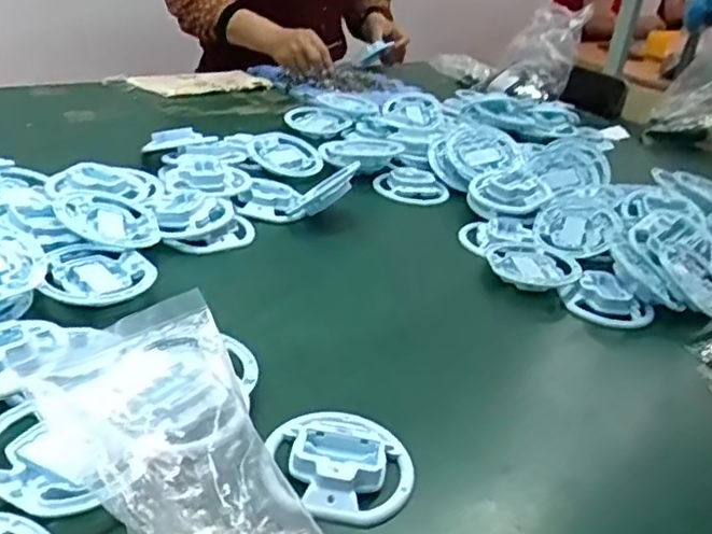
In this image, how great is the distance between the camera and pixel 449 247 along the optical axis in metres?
0.872

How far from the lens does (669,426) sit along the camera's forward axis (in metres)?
0.622

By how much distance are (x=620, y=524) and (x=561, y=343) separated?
0.284m

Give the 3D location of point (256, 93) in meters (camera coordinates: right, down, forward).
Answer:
(-0.190, -0.334, 1.347)

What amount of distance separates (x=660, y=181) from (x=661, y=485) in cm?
58.6

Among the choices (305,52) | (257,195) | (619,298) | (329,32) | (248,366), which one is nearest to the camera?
(248,366)

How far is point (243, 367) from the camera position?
1.830ft

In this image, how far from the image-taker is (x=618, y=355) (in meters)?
0.698

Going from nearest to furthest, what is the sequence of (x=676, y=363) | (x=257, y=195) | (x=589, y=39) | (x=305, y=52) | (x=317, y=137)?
(x=676, y=363) < (x=257, y=195) < (x=317, y=137) < (x=305, y=52) < (x=589, y=39)

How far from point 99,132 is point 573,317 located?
74.7cm

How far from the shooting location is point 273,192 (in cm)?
87.8

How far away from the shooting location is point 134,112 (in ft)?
3.732

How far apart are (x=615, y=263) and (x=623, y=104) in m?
0.833

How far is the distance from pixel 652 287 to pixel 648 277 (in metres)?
0.022

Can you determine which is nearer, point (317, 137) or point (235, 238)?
point (235, 238)

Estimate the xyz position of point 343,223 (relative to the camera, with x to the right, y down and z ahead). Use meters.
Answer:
(-0.017, -0.057, 0.917)

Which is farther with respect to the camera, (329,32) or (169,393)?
(329,32)

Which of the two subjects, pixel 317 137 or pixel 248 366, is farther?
pixel 317 137

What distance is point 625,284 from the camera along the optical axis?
2.516 feet

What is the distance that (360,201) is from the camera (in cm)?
96.1

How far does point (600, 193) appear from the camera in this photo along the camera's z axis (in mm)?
977

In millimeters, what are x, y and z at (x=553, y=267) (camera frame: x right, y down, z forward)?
(222, 1, 792)

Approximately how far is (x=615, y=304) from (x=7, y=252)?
0.596 metres
